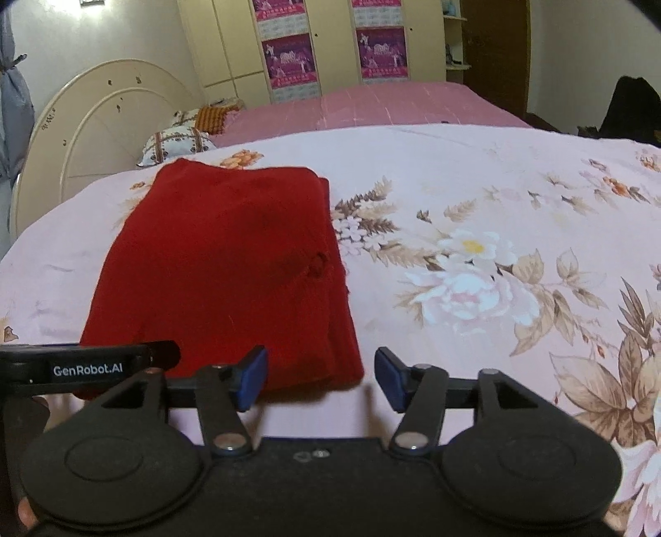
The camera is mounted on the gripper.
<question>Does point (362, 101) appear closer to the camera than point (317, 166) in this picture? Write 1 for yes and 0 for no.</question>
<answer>0</answer>
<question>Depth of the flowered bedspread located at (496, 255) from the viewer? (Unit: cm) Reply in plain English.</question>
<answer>The image puts the flowered bedspread located at (496, 255) at a depth of 24.3 cm.</answer>
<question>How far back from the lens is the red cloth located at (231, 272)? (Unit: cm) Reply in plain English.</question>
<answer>Looking through the camera, the red cloth located at (231, 272) is about 21.1 cm away.</answer>
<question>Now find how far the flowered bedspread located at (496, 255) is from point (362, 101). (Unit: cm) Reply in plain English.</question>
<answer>Between point (362, 101) and the flowered bedspread located at (496, 255), the distance is 140.7 cm.</answer>
